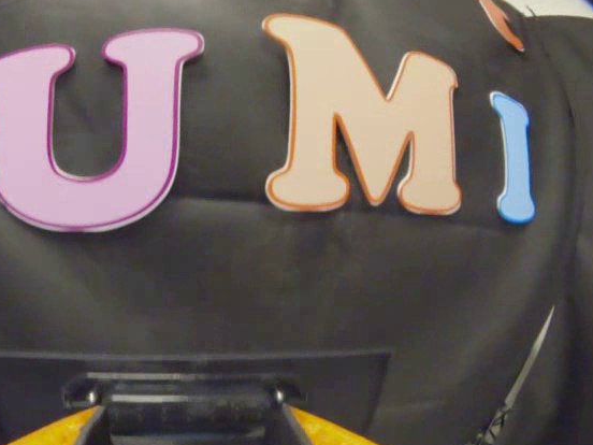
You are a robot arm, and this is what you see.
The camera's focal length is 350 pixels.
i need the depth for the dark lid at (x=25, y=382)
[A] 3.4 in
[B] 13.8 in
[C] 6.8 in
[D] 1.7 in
[C]
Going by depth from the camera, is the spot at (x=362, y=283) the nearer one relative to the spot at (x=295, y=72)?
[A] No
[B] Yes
[A]
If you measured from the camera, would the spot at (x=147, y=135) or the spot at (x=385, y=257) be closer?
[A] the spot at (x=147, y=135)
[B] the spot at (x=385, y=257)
[A]
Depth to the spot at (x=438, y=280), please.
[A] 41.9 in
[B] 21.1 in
[B]
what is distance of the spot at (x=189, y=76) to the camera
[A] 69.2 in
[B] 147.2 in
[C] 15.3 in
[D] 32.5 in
[C]
